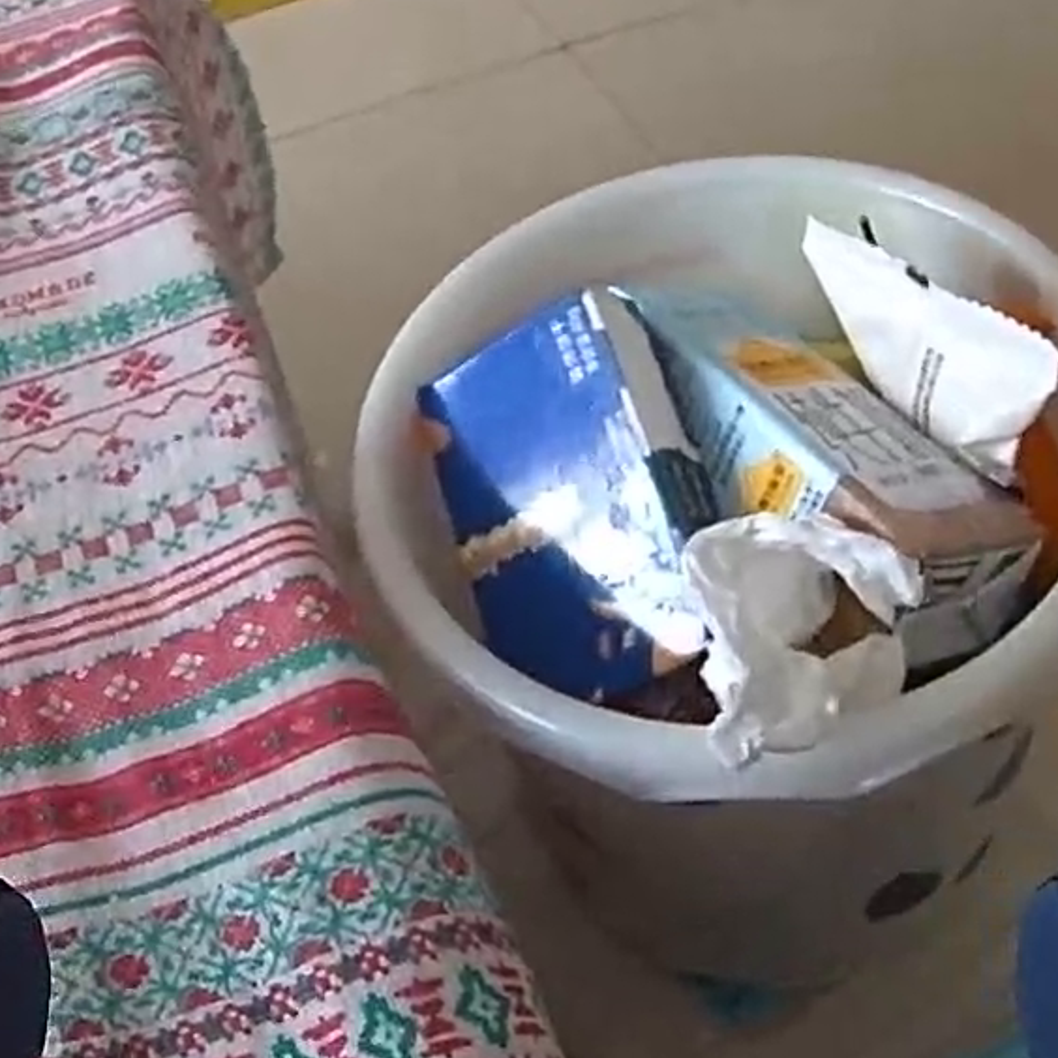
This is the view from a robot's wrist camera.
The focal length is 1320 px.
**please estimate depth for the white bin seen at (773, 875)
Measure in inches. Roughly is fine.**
approx. 14in

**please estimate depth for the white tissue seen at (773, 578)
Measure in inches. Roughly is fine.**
approx. 11in

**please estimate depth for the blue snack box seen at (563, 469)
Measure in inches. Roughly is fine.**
approx. 13in

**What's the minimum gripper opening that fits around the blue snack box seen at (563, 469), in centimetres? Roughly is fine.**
approx. 6cm

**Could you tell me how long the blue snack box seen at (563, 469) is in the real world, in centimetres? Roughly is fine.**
approx. 10cm

